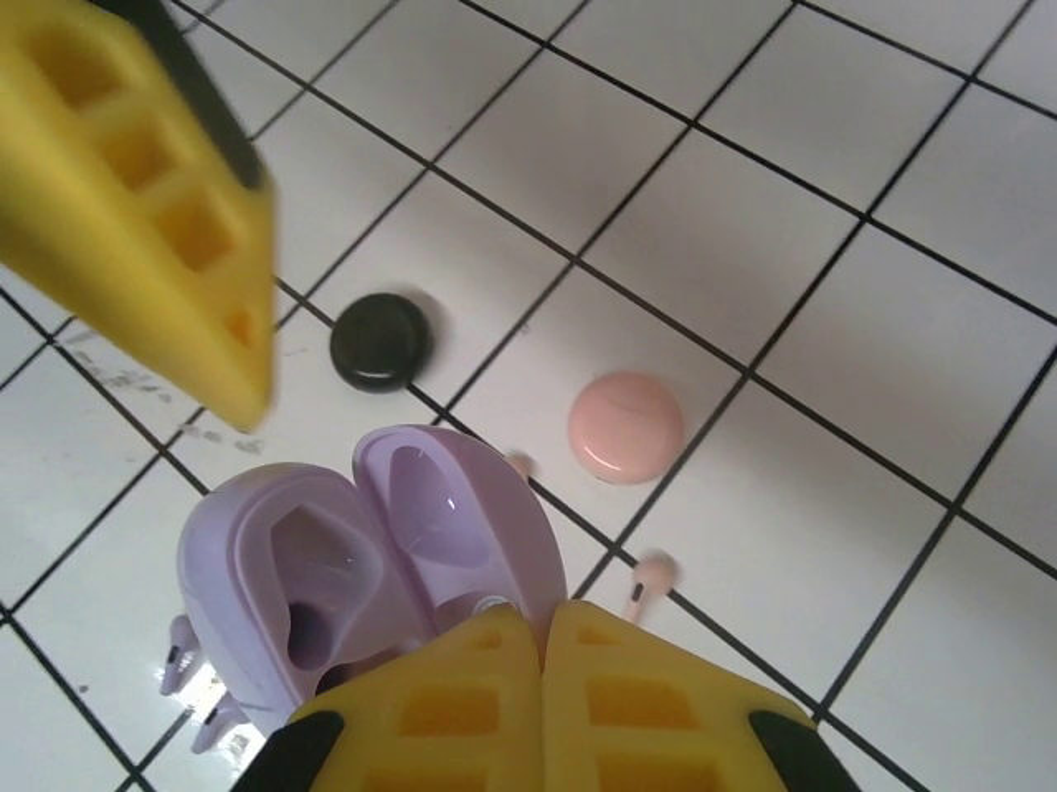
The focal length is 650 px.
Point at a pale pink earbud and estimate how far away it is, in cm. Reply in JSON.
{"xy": [654, 576], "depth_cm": 26.6}
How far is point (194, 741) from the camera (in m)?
0.274
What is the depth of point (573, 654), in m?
0.075
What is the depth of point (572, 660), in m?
0.074
